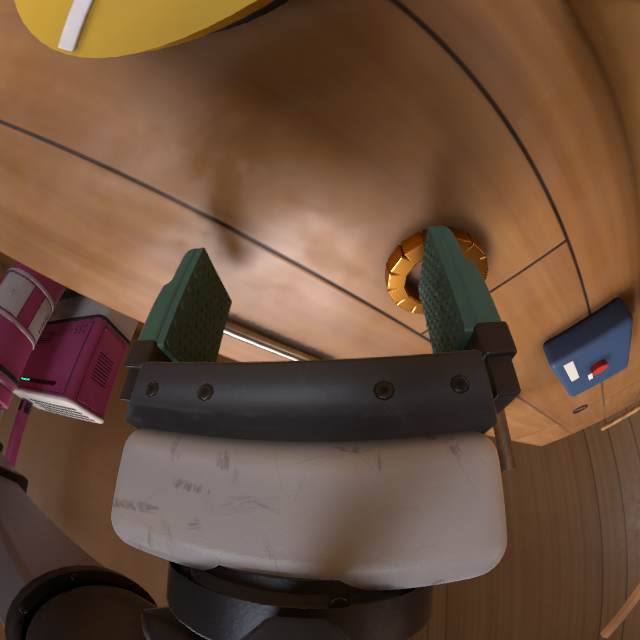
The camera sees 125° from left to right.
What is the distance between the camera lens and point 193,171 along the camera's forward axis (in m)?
0.106

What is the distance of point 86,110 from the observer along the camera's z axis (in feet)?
0.241

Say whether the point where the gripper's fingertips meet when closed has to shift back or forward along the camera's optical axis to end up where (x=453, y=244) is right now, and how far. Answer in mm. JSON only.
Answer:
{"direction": "back", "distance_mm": 30}

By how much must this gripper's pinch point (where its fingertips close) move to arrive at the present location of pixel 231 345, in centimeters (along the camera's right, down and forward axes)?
(-6.6, 4.3, 8.5)

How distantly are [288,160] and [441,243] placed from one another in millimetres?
68

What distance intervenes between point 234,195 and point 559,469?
211.5cm

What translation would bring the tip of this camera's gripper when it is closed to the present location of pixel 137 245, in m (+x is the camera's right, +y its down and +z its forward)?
(-0.100, -0.017, 0.008)

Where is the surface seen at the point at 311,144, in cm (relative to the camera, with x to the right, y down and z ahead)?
(-0.3, -6.8, 9.9)

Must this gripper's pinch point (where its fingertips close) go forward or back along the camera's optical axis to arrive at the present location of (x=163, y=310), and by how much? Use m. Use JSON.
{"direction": "back", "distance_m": 0.032}

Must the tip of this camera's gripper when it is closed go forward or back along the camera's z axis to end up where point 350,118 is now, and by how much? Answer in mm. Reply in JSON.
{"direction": "back", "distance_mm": 39}

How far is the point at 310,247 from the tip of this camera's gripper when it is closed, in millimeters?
17

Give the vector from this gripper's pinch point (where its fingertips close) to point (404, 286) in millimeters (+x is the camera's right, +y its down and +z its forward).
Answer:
(45, 7, 18)

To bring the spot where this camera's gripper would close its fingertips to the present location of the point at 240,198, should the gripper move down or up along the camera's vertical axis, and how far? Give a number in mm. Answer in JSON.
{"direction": "up", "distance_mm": 30}

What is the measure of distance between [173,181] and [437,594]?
260.8cm

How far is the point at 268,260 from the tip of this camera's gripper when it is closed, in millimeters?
32

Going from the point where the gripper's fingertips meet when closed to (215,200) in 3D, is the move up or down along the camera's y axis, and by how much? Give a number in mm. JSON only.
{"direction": "up", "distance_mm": 30}

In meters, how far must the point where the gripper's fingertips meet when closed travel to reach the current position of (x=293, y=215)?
0.026

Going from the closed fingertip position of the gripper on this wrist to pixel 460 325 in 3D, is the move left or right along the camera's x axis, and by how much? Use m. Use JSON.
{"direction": "right", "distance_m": 0.044}

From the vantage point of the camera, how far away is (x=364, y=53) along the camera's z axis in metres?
0.069

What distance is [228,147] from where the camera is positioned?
0.099m
